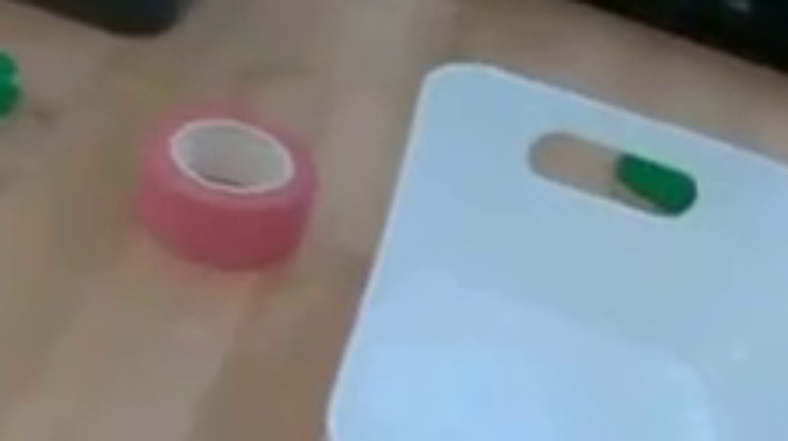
Operator: Is the breadth of the red tape roll smaller than 1 inch? Answer yes or no.
Robot: no
Operator: i need the depth for the red tape roll
(in inches) Tell me briefly.
Robot: Roughly 14.8 inches from the viewpoint.
